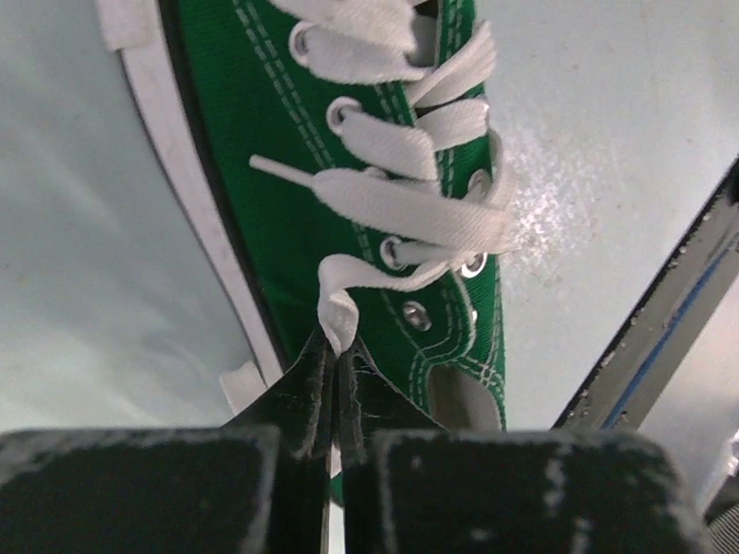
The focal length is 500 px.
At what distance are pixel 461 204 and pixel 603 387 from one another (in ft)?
0.992

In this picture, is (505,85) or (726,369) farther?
(726,369)

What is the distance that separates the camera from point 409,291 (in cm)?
13.1

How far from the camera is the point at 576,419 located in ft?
1.149

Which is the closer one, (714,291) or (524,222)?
(524,222)

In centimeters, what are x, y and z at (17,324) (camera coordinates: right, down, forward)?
(-8.9, 1.2, 12.0)

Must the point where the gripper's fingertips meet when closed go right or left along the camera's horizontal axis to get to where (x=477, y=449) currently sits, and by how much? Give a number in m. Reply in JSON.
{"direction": "right", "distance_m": 0.017}

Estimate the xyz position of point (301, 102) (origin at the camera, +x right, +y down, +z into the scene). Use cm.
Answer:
(-1.6, -4.0, 11.3)

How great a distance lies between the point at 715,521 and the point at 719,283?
1.581 ft

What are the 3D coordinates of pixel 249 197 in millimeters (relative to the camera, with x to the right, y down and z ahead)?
(-32, -21, 132)

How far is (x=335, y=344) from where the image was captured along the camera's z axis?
124 millimetres

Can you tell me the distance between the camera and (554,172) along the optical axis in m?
0.244

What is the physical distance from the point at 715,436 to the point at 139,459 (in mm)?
748

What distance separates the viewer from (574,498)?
1.26 inches

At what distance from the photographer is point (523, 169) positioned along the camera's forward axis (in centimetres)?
22.8

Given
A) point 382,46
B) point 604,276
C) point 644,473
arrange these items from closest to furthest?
1. point 644,473
2. point 382,46
3. point 604,276

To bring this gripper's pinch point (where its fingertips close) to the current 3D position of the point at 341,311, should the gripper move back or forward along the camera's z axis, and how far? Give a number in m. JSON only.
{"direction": "back", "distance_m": 0.027}

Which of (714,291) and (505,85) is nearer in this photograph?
(505,85)

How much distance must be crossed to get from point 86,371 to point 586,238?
0.254m

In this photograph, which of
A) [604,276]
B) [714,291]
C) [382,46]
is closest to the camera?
[382,46]

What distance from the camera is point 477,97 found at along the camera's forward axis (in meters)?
0.119

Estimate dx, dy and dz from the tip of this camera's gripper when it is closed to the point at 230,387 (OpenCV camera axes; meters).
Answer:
(-0.037, 0.019, 0.015)

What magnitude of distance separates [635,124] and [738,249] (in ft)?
0.754

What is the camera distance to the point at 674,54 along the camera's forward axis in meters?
0.279

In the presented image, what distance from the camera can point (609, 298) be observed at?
1.063ft

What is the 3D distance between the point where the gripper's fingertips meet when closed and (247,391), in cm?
4.2

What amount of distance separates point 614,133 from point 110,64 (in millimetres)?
245
